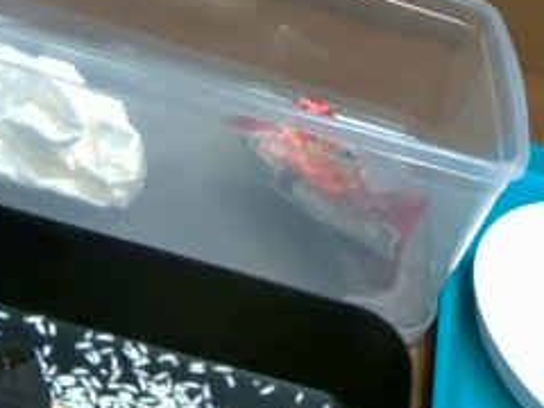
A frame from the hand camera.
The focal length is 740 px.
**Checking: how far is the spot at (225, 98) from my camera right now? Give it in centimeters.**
26.0 cm

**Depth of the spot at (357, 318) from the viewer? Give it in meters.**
0.279 m

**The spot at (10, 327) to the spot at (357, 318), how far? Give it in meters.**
0.128 m

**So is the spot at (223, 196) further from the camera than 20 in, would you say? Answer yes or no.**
No

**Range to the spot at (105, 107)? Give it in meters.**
0.275 m

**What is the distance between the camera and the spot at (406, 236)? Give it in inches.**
11.4 in

